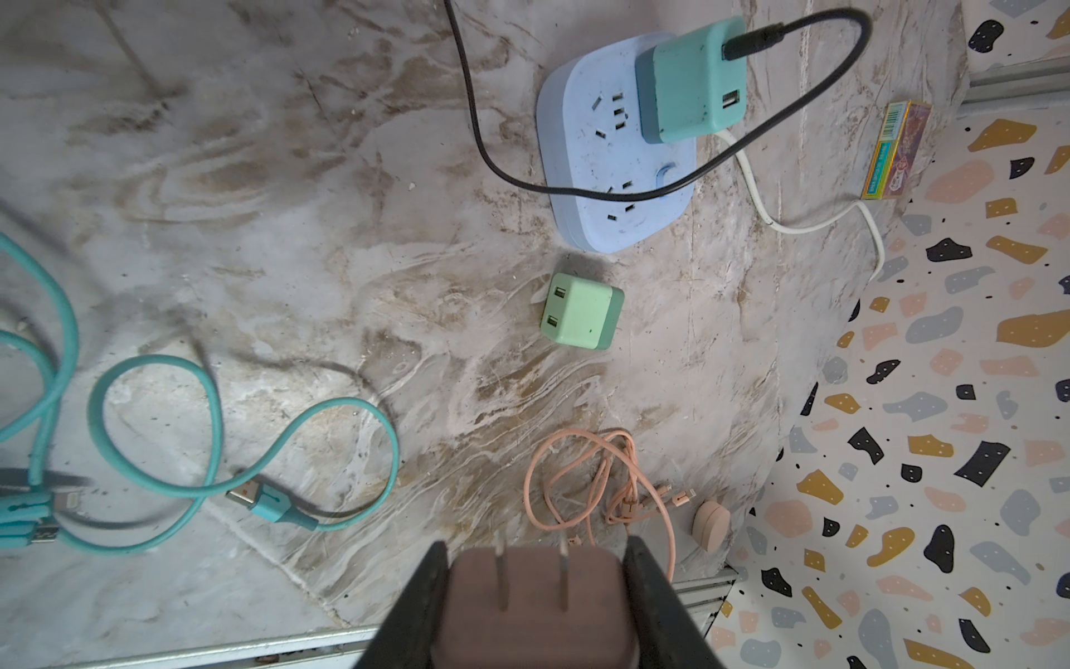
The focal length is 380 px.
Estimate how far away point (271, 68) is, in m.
0.149
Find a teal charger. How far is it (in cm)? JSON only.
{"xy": [692, 87], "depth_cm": 17.4}
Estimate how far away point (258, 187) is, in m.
0.158
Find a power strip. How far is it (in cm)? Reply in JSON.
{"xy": [596, 149], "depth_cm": 19.9}
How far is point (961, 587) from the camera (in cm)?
44.3
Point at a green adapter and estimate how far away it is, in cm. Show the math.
Position in the image: (581, 314)
Endpoints: (545, 304), (617, 322)
Size in the image = √((617 − 545)² + (322 − 304)²) = 74 px
Physical size ≈ 4.9 cm
Depth = focal length × physical size ÷ size in the image = 380 × 4.9 ÷ 74 = 25.2 cm
